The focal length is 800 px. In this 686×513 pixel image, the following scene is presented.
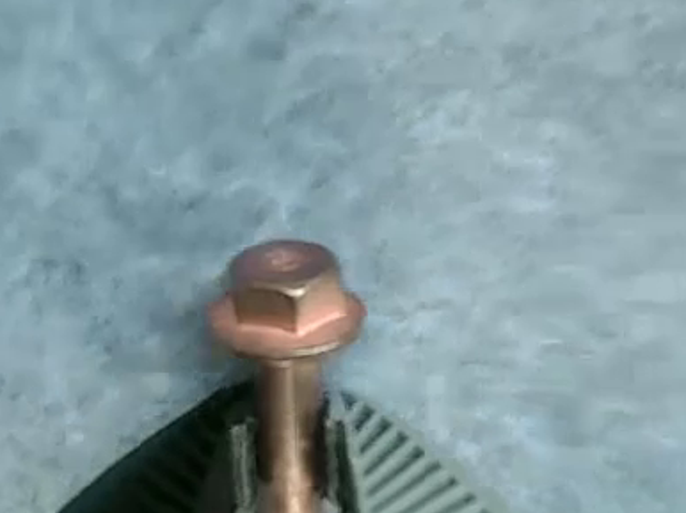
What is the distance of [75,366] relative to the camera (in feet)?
0.42

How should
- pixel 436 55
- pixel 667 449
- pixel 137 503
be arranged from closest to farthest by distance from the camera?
pixel 137 503, pixel 436 55, pixel 667 449

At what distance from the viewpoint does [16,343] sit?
0.13 metres

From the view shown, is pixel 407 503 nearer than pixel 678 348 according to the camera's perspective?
Yes

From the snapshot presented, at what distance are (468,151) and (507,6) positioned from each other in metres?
0.02

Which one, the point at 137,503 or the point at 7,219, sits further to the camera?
the point at 7,219

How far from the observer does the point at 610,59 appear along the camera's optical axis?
0.409 ft

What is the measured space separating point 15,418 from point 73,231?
34 mm

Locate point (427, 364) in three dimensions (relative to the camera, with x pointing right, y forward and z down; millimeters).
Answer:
(14, 136, 18)

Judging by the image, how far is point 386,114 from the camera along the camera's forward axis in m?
0.12

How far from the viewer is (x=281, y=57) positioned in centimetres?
11.9

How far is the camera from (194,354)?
131 mm

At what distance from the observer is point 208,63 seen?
4.65 inches

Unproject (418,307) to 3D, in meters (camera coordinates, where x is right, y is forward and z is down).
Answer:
(0.012, 0.133, 0.009)

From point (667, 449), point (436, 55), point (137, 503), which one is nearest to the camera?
point (137, 503)

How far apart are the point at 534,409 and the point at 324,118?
6.3cm

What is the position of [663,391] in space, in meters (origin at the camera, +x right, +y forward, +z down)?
(0.056, 0.142, 0.024)

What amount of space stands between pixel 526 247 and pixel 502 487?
0.147 ft

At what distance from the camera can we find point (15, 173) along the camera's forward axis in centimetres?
12.0

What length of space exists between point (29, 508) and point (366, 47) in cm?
9.6

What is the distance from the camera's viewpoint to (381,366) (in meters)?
0.14

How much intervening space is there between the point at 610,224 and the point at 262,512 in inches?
2.88

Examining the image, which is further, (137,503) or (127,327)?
(127,327)
